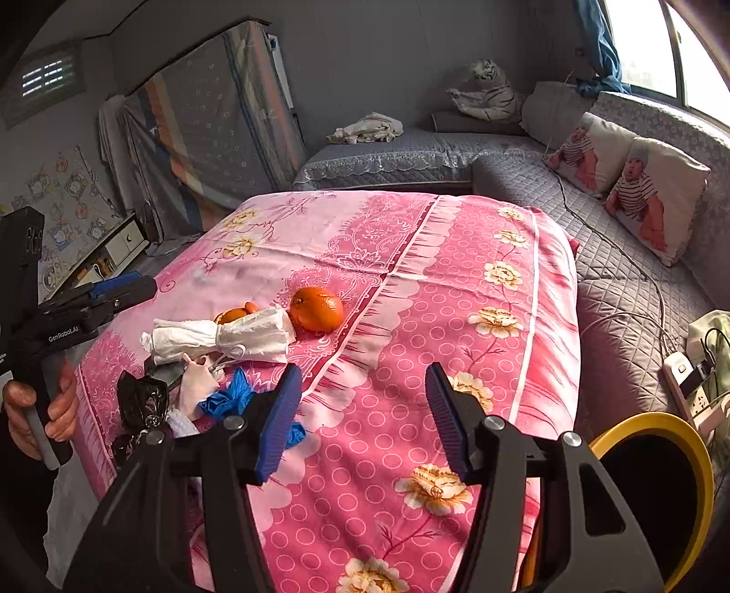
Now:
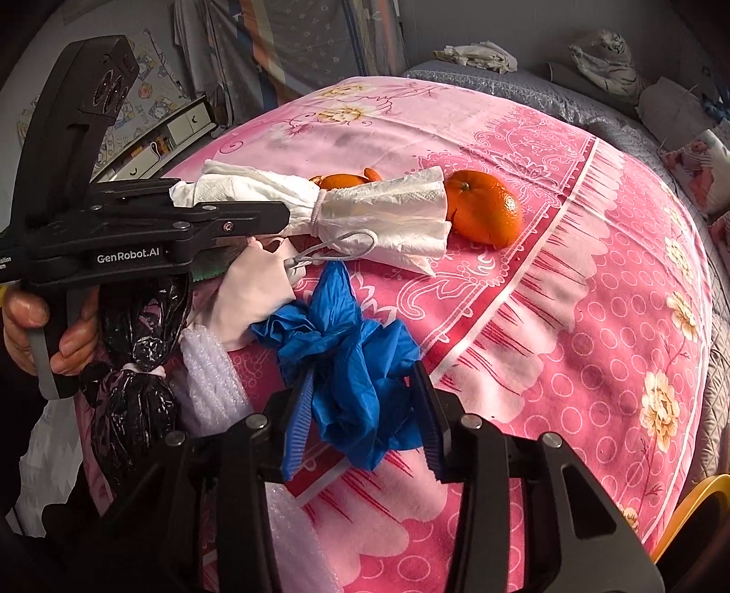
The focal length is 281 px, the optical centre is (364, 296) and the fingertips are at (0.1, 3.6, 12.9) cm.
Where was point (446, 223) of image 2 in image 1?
[285, 330]
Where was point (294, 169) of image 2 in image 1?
[211, 303]
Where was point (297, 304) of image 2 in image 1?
[220, 391]
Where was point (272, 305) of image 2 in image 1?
[208, 391]
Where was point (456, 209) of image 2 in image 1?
[297, 317]
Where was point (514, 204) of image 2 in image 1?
[334, 302]
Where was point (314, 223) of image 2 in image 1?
[217, 346]
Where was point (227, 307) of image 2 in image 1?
[186, 396]
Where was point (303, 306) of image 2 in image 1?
[223, 391]
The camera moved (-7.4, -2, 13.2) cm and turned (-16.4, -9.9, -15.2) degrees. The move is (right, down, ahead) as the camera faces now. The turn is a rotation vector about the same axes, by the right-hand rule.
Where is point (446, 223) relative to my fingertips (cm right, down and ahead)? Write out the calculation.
Match in image 1: (285, 330)
Lens distortion: too large to triangulate
Depth by eye ≈ 14.7 cm
Right of the camera ≈ 4.5 cm
Down from the camera ≈ -4.0 cm
Offset = (right, down, depth) - fingertips = (4.5, -4.0, 14.7) - (0.1, 3.6, 12.9) = (4.4, -7.6, 1.8) cm
Would the fingertips close on that exact spot? no
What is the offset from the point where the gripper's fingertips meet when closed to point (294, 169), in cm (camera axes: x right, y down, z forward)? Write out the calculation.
Match in image 1: (211, 303)
Lens distortion: too large to triangulate
Depth by eye ≈ 26.6 cm
Right of the camera ≈ -7.3 cm
Down from the camera ≈ -13.3 cm
Offset = (right, down, depth) - fingertips = (-7.3, -13.3, 26.6) - (0.1, 3.6, 12.9) = (-7.4, -16.9, 13.7) cm
Would the fingertips close on that exact spot? no
